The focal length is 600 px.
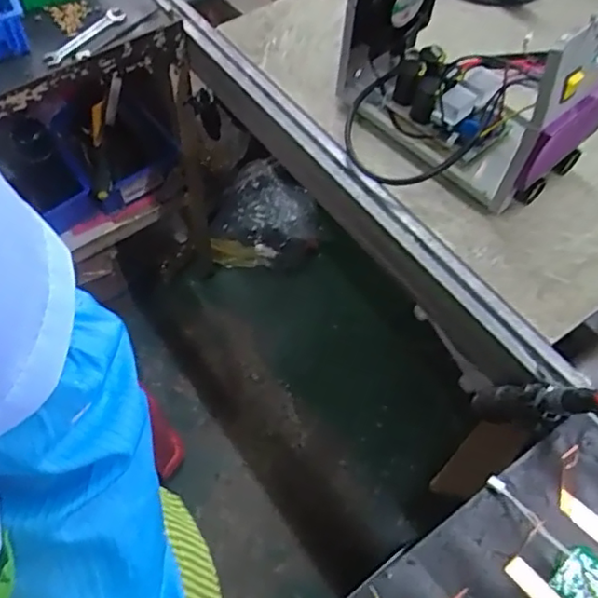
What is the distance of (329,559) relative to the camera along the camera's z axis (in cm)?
119.8

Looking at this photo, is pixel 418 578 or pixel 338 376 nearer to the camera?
pixel 418 578

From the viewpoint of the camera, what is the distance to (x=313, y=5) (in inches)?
40.04

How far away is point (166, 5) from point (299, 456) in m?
0.930

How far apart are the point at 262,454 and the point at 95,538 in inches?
41.60

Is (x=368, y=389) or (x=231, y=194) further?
(x=231, y=194)

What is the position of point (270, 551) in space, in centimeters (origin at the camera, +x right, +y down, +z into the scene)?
(-5.9, 51.1, 121.4)

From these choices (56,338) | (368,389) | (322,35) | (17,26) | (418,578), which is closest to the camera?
(56,338)

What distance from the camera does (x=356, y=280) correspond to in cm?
149.9

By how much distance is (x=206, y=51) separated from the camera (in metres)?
0.943

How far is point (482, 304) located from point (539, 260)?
10.1cm

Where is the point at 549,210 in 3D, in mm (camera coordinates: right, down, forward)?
(312, -111, 775)

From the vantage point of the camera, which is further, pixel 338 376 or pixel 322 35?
pixel 338 376

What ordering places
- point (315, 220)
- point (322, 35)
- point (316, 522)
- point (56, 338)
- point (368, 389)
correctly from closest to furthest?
point (56, 338), point (322, 35), point (316, 522), point (368, 389), point (315, 220)

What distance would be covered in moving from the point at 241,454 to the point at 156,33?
2.833 feet

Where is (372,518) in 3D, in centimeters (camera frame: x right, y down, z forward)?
(14.6, 44.4, 123.1)

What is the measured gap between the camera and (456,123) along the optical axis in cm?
78.6

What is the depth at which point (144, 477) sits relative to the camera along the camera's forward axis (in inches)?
12.95

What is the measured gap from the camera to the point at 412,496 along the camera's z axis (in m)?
1.269

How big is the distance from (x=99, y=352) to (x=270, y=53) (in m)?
0.775

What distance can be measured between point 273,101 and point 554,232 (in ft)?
1.410

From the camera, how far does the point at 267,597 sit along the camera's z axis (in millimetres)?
1171

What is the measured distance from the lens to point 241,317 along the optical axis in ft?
4.843
